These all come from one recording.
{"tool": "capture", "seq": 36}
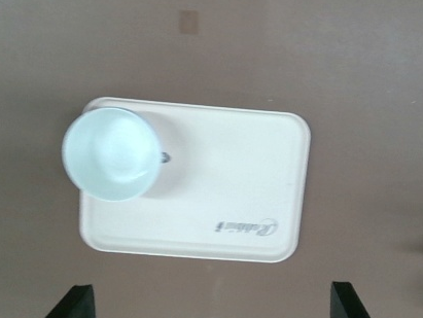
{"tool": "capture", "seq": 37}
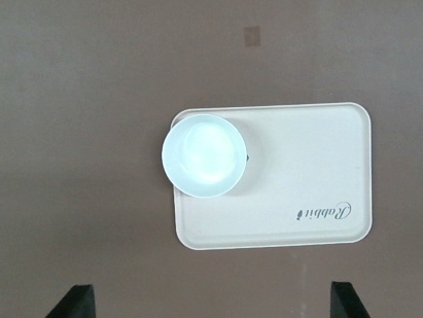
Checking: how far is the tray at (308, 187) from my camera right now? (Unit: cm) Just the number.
61.4
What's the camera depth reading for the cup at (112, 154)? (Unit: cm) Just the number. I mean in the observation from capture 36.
54.1
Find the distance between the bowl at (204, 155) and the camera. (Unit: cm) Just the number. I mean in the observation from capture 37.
60.0
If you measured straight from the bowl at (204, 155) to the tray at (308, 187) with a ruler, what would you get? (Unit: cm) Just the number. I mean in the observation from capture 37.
16.9
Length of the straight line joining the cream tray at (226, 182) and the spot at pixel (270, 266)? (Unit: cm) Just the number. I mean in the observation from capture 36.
14.5
